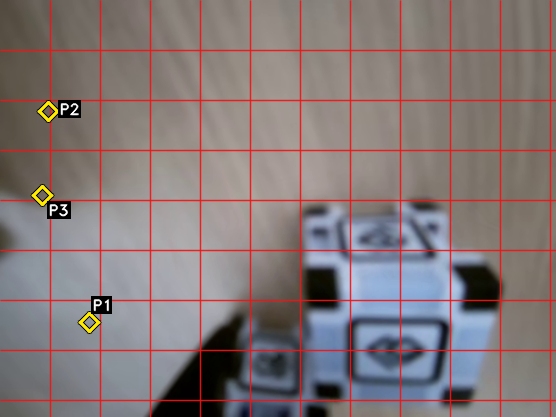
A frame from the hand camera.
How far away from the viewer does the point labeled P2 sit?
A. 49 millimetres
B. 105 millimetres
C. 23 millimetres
B.
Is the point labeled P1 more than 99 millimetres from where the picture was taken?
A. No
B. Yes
B.
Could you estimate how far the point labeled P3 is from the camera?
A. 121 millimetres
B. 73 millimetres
A.
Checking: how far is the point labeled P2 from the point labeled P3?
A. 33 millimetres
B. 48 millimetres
B.
